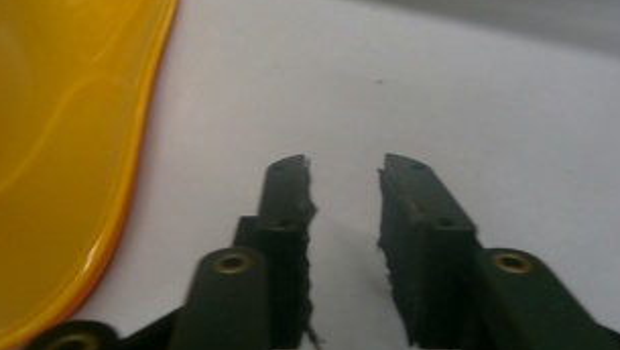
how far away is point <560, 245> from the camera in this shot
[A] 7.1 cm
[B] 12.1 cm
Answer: B
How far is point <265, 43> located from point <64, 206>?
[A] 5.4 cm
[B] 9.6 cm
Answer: B
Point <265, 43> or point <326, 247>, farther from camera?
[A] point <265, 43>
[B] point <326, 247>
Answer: A
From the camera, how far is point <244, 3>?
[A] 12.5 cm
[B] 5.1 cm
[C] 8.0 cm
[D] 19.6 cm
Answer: D
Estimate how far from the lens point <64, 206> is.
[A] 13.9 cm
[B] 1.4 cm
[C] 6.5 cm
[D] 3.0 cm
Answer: A
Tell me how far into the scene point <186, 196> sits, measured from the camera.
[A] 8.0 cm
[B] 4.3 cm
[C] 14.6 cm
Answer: C
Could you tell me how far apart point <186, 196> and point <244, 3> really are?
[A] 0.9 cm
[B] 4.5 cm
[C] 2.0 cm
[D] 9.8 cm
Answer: D
